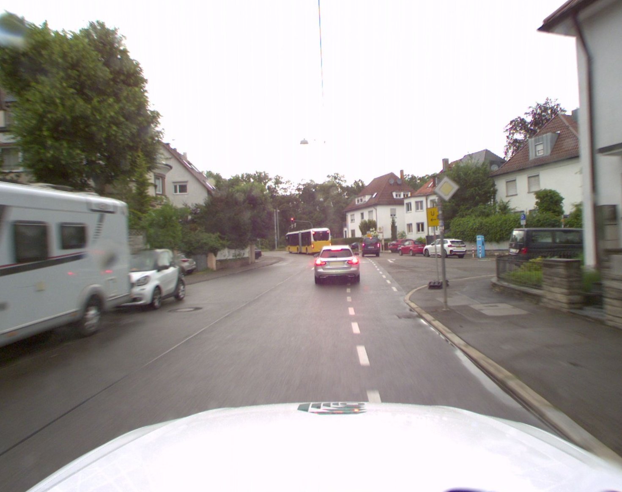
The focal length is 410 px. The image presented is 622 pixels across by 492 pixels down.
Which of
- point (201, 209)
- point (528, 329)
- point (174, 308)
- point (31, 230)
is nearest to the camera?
point (31, 230)

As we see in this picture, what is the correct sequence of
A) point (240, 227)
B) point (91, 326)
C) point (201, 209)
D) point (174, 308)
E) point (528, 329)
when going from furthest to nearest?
1. point (201, 209)
2. point (240, 227)
3. point (174, 308)
4. point (91, 326)
5. point (528, 329)

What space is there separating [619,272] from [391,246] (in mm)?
44997

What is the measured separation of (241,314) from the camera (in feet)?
30.6

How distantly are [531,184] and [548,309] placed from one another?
1281 inches

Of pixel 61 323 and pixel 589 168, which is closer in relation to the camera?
pixel 61 323

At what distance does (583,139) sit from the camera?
30.9 ft

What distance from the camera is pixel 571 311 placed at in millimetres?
7500

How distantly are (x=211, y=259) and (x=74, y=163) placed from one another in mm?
10665

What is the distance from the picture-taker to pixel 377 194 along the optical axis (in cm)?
6982

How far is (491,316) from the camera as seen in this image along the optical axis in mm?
7945

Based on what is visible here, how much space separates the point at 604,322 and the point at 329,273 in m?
9.32

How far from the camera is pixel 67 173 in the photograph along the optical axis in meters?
21.6

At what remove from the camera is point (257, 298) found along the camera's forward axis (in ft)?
40.4

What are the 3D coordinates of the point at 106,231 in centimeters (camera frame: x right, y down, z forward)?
(-406, -29, 834)

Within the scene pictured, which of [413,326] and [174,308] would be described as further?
[174,308]

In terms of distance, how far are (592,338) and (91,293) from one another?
8.31m

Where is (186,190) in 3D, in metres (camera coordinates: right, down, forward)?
(-13.46, -5.93, 45.23)

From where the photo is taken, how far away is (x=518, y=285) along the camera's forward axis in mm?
10598

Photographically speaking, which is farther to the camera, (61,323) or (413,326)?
(413,326)

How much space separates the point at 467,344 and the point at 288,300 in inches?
246

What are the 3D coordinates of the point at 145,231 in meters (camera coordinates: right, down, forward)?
(-7.76, -0.68, 19.67)

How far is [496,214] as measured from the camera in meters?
36.0
